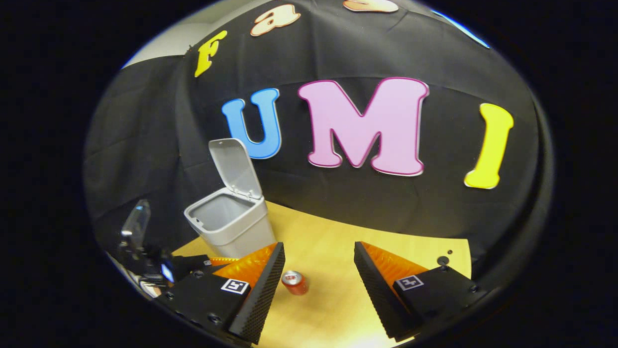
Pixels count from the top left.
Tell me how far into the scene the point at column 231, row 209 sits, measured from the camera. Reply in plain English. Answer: It's about 56.8 cm away.
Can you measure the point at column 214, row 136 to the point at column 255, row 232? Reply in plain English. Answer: I get 63.0 cm.
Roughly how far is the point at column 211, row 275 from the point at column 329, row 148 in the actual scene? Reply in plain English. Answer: About 50.1 cm, straight-line.
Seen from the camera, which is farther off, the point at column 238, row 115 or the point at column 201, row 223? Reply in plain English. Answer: That's the point at column 238, row 115.
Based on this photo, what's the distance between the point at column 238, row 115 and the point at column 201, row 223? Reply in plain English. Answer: About 50.7 cm apart.
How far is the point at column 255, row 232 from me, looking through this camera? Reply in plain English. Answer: 42.3 cm or so.
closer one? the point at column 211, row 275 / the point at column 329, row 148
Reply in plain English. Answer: I'd say the point at column 211, row 275.
